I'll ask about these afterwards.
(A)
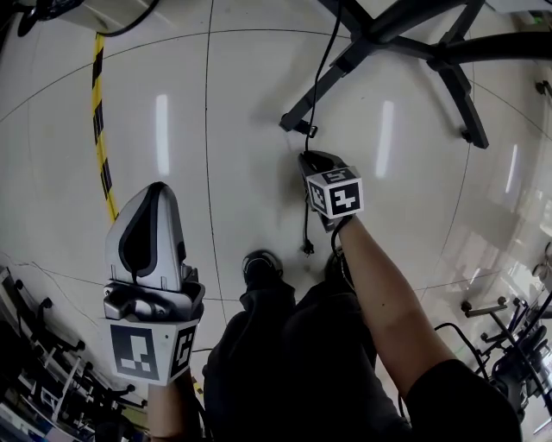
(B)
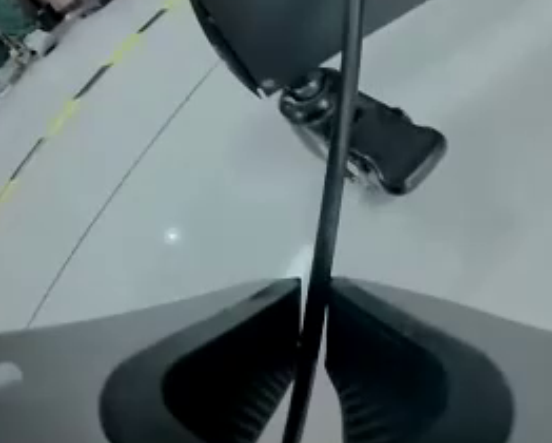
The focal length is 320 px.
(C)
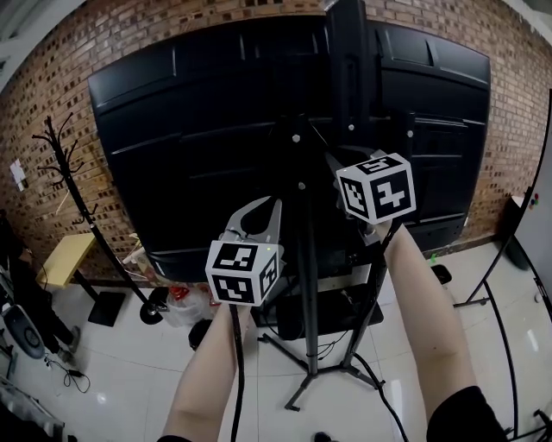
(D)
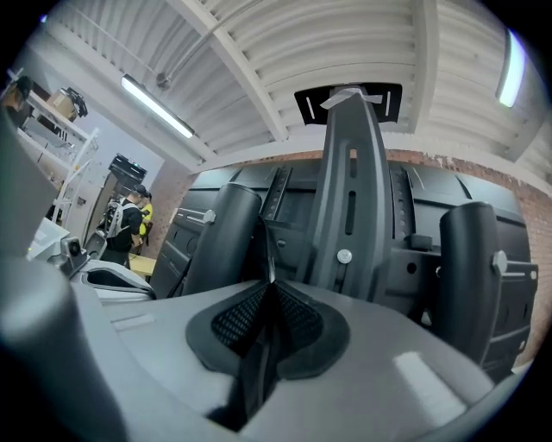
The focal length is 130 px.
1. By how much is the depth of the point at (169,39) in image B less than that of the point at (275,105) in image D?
735 mm
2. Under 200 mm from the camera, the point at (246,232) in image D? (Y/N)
Y
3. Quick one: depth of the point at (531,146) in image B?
135 mm
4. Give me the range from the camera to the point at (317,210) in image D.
121 mm
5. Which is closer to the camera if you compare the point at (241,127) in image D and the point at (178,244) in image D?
the point at (178,244) in image D
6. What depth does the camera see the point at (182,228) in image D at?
222 mm
